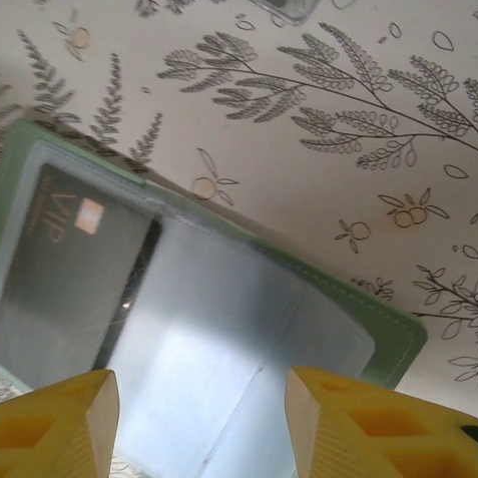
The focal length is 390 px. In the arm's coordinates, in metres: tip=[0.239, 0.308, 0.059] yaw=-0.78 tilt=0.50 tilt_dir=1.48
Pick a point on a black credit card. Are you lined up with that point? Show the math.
Black credit card: pixel (86, 245)
Spot straight below the gripper: (241, 333)
Error right in the image ≈ -0.061 m
Error up in the image ≈ 0.030 m
Image right, in the arm's axes = (cos(yaw), sin(yaw)) = (cos(-0.78), sin(-0.78)) = (0.711, -0.703)
Image up, in the arm's axes = (-sin(yaw), cos(yaw)) = (0.703, 0.711)
Move = error right × image right + error up × image up = -0.061 × (0.711, -0.703) + 0.030 × (0.703, 0.711) = (-0.022, 0.064) m
New position = tip + move = (0.239, 0.308) + (-0.022, 0.064) = (0.217, 0.372) m
Length of the move = √((-0.022)² + 0.064²) = 0.068 m
Lined up (within 0.02 m)? 0.068 ≥ 0.02, so no
